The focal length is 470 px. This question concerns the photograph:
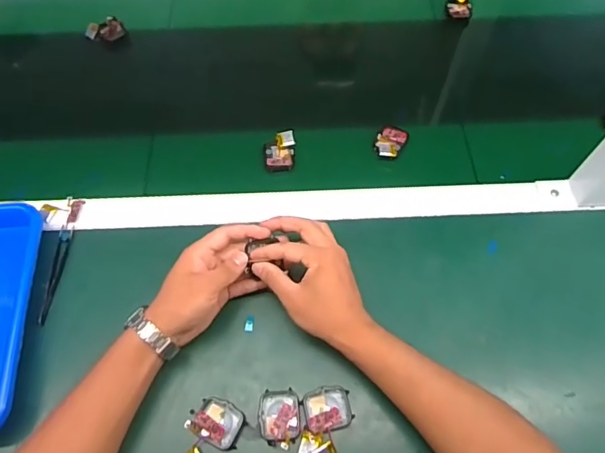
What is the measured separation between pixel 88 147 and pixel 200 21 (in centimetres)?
27.1

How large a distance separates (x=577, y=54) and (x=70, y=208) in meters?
1.177

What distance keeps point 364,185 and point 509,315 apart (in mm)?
220

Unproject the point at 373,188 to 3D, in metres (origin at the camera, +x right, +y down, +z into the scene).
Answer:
(0.087, -0.047, 0.576)

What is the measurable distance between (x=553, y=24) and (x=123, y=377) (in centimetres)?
125.1

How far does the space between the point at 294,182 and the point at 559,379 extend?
355 millimetres

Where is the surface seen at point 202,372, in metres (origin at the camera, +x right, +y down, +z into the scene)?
(-0.100, 0.147, 0.470)

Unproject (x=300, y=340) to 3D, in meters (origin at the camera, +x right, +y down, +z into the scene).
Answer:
(-0.002, 0.119, 0.486)

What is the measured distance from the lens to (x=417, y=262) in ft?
1.715

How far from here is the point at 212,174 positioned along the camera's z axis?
58.4cm

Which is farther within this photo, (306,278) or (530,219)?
(530,219)

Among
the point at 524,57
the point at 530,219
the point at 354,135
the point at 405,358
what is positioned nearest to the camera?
the point at 405,358

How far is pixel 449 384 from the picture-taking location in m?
0.405

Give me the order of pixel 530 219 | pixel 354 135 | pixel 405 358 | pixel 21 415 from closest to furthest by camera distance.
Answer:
1. pixel 405 358
2. pixel 21 415
3. pixel 530 219
4. pixel 354 135

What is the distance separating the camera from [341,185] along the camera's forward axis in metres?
0.578

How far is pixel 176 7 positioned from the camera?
0.732 m

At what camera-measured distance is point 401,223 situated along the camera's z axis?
0.538 meters

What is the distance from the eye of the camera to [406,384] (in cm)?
40.8

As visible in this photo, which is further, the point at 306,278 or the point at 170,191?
the point at 170,191

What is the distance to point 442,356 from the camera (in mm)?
481

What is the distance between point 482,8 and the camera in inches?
32.03

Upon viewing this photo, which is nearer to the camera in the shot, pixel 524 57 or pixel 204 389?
pixel 204 389

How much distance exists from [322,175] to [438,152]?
0.503 ft
